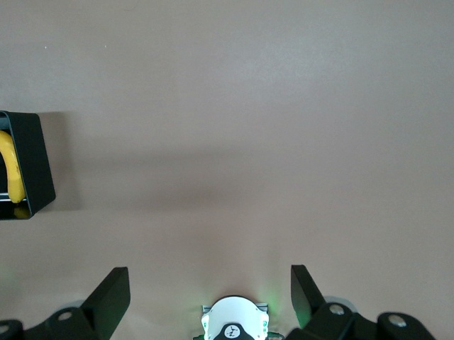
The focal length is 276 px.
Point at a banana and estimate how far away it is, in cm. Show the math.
Pixel: (8, 170)
Edges: (4, 132), (18, 201)
Apparent size = √((18 − 4)² + (201 − 132)²) = 70 px
Physical size ≈ 16.2 cm
Depth = focal length × physical size ÷ apparent size = 276 × 16.2 ÷ 70 = 63.9 cm
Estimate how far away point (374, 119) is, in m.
0.625
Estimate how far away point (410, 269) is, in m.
0.716
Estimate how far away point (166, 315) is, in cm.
79.2
